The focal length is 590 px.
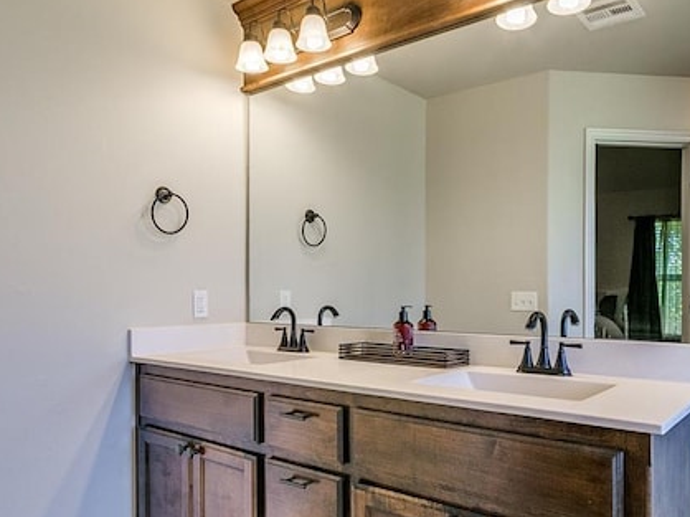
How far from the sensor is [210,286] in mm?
2502

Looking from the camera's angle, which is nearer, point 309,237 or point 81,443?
point 81,443

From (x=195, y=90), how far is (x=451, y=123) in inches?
43.2

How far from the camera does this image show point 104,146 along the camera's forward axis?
2194mm

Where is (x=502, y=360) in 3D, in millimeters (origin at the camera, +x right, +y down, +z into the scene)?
(504, 328, 1832)

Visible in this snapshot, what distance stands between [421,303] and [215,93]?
1284 millimetres

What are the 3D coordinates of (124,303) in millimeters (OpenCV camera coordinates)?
(-823, 172, 2214)

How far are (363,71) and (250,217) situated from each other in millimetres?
804

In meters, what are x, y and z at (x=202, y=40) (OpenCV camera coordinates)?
(-0.59, -0.89, 2.54)

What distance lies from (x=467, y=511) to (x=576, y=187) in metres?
1.01

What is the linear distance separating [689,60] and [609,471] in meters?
1.10

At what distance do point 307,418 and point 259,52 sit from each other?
155 cm

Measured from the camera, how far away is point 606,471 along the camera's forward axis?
42.3 inches

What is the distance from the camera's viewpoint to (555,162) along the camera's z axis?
1810 mm

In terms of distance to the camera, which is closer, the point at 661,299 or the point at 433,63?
the point at 661,299

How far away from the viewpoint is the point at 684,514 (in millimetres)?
1250

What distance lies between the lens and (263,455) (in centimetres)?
173

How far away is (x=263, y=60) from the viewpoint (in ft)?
8.11

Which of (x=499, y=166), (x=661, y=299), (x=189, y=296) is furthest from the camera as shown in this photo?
(x=189, y=296)

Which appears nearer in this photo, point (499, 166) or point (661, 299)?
point (661, 299)

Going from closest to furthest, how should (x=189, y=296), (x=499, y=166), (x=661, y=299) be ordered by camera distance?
(x=661, y=299) → (x=499, y=166) → (x=189, y=296)

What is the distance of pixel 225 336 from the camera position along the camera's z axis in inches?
100

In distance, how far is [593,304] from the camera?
168 cm
